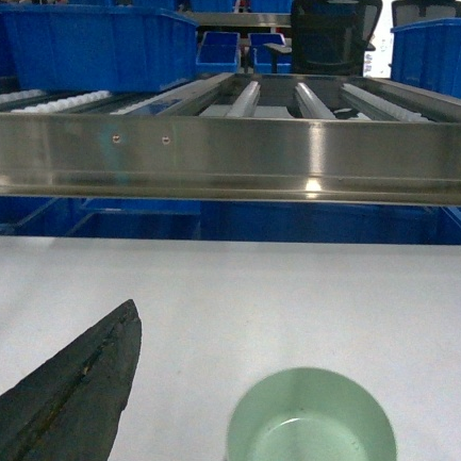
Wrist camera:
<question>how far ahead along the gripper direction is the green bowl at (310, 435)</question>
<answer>134 mm</answer>
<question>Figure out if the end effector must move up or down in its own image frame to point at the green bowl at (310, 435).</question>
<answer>down</answer>
